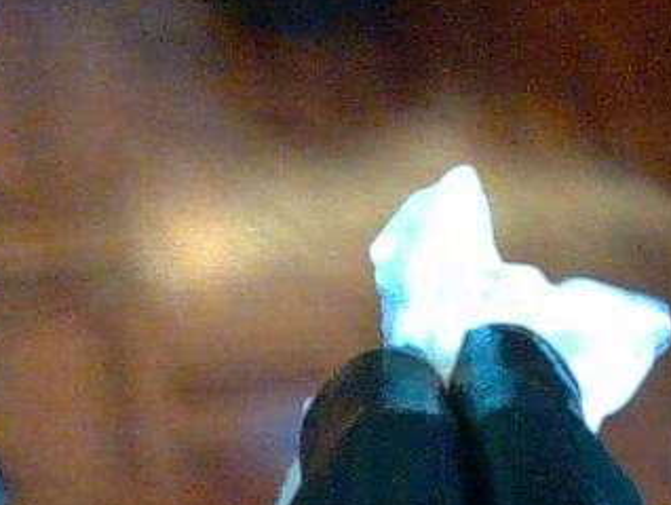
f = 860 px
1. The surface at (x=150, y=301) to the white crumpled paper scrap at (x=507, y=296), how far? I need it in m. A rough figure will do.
0.56 m.
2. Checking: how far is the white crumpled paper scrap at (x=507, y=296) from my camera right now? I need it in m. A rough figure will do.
0.11 m.
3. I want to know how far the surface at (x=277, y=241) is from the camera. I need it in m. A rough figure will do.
0.65 m.
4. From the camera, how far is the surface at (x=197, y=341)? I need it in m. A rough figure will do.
0.64 m.
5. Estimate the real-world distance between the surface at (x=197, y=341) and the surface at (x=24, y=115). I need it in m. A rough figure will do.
0.21 m.
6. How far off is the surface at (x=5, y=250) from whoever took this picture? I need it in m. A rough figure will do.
0.65 m.
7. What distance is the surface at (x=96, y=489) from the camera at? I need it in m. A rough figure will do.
0.62 m.
